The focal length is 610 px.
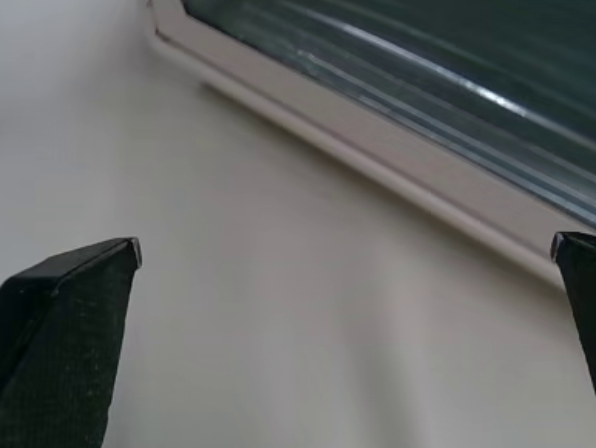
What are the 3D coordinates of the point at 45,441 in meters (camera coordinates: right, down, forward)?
(-0.028, 0.024, 0.069)

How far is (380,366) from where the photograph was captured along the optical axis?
0.597 ft

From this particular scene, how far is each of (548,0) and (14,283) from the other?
0.278m

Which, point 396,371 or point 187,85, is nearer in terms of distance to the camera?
point 396,371

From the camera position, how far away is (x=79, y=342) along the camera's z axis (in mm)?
79

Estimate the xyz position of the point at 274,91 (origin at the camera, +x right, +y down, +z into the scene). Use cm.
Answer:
(-0.9, -4.8, 22.3)

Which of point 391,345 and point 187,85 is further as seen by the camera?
point 187,85

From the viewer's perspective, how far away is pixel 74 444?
0.253 ft

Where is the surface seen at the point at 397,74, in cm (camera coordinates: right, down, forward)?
(3.9, -5.9, 23.8)

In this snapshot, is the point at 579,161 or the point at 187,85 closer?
the point at 579,161

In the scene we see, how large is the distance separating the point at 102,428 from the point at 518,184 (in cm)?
14.2

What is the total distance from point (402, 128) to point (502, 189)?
0.037m

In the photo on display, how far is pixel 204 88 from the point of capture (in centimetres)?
29.3

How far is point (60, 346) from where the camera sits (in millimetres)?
74

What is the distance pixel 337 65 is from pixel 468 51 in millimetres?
55

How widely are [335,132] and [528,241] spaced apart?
0.240ft

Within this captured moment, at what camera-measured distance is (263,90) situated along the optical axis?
0.227 meters

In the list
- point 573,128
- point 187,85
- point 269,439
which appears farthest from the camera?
point 187,85

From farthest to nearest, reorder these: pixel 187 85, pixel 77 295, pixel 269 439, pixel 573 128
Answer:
pixel 187 85 → pixel 573 128 → pixel 269 439 → pixel 77 295

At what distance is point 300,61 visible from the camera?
25.2 cm

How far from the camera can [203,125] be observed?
273mm

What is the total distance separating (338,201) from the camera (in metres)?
0.232

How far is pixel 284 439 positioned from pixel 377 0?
0.203 m
